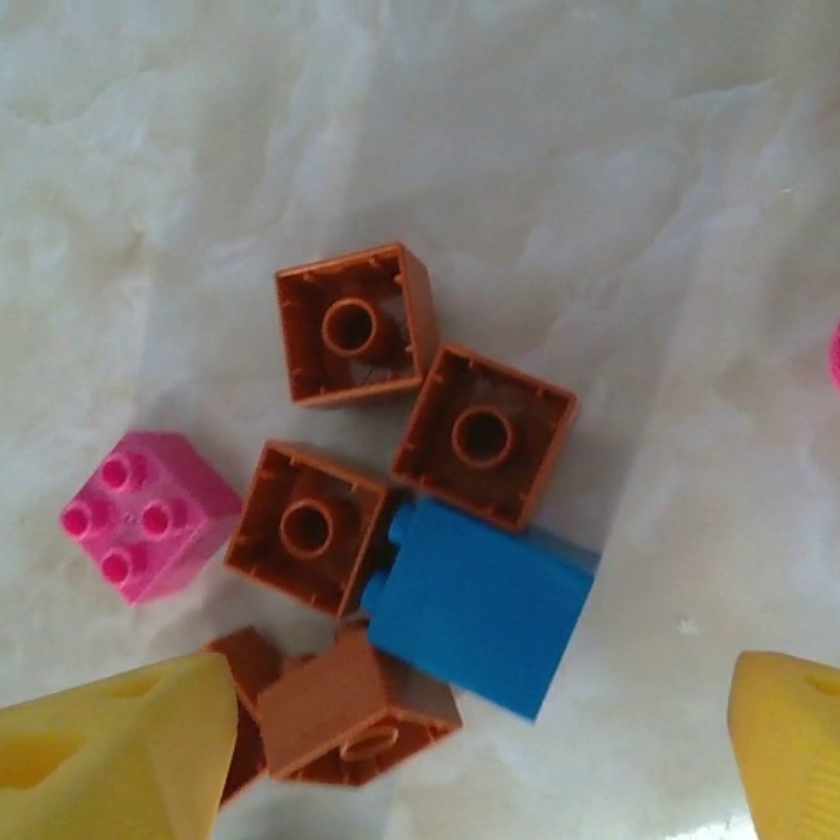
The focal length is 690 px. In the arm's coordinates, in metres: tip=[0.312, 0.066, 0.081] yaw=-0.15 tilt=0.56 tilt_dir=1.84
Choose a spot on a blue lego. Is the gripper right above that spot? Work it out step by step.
Blue lego: pixel (476, 604)
Where the gripper would land: (536, 621)
Error right in the image ≈ -0.011 m
Error up in the image ≈ 0.002 m
Image right, in the arm's axes = (cos(yaw), sin(yaw)) = (cos(-0.15), sin(-0.15)) = (0.989, -0.149)
Image up, in the arm's axes = (-sin(yaw), cos(yaw)) = (0.149, 0.989)
Move = error right × image right + error up × image up = -0.011 × (0.989, -0.149) + 0.002 × (0.149, 0.989) = (-0.011, 0.004) m
New position = tip + move = (0.312, 0.066) + (-0.011, 0.004) = (0.301, 0.070) m
Distance to move = √((-0.011)² + 0.004²) = 0.012 m
Lined up (within 0.02 m)? 0.012 < 0.02, so yes
